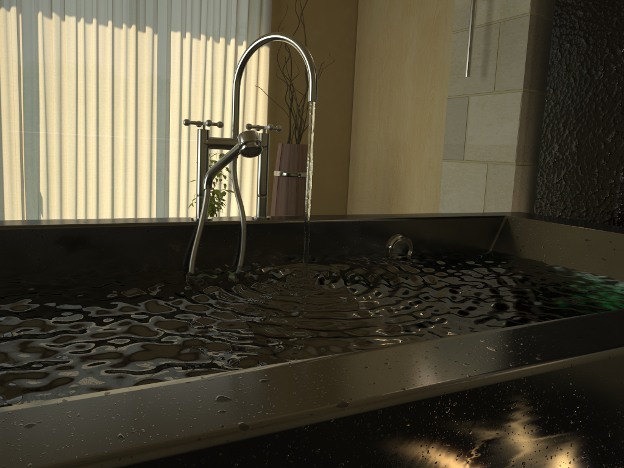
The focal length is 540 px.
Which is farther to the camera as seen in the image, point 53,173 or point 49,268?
point 53,173

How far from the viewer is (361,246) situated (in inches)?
61.4

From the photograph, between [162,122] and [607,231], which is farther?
[162,122]

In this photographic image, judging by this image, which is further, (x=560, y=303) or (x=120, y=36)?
(x=120, y=36)

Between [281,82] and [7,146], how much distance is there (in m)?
1.74

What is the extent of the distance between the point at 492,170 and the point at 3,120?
258 centimetres

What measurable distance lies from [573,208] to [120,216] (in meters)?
2.52

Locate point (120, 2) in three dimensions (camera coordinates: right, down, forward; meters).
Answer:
(-1.12, -1.30, 3.15)

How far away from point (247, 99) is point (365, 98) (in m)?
0.87

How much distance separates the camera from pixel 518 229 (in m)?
1.76

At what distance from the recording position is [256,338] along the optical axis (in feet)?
2.81

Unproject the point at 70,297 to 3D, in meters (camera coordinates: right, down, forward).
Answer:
(-0.46, 0.14, 1.04)

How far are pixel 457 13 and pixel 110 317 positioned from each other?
230 centimetres

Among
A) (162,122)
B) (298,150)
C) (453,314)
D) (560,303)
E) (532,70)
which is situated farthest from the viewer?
(162,122)

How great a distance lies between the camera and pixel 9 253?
1139mm

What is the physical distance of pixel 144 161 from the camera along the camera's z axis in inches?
132

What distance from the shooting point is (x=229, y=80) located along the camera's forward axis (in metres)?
3.54

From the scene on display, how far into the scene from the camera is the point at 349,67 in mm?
3983

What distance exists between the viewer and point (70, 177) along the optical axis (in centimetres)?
318

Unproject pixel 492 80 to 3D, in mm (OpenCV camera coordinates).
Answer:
(809, -652, 2419)

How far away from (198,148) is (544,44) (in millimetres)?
1695

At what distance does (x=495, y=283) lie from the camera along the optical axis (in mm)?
1317

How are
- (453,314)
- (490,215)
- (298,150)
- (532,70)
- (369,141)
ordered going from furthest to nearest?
(369,141) > (298,150) > (532,70) > (490,215) > (453,314)
